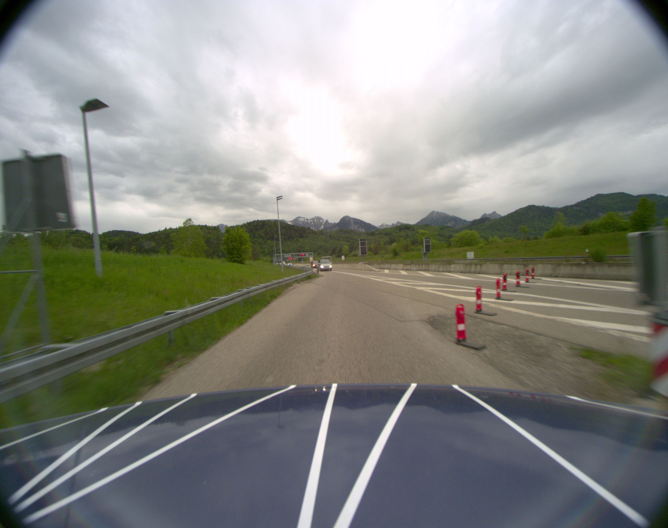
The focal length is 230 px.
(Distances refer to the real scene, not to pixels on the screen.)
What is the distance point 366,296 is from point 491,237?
5904 cm

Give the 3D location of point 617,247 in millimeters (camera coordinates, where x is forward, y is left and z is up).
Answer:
(28556, -34301, 2359)

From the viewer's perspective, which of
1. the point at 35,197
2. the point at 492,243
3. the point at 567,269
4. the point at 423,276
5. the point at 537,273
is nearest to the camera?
the point at 35,197

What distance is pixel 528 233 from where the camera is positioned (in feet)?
135

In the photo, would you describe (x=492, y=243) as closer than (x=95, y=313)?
No

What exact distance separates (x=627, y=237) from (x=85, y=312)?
52.0 m

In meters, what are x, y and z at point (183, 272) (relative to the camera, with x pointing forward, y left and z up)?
(14.68, 9.49, -0.36)

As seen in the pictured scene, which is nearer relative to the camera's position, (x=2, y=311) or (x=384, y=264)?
(x=2, y=311)

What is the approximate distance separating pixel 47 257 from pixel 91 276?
687cm

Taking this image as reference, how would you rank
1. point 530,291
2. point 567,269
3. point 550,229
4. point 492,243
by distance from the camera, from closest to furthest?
point 530,291 < point 567,269 < point 550,229 < point 492,243

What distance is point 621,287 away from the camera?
1028cm

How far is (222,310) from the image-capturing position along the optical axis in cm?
636

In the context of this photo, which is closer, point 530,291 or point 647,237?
point 530,291

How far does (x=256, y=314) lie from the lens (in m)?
7.99

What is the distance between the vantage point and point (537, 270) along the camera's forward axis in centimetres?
1550

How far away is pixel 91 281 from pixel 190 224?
39.2 m

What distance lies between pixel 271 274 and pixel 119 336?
69.7 feet

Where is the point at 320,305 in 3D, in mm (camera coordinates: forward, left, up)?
(9274, 601, -1530)

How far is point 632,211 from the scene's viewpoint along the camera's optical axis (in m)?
28.3

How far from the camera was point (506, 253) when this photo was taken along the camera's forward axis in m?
41.1

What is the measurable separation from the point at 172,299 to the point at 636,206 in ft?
152

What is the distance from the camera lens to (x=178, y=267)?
52.5 ft

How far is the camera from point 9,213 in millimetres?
3105
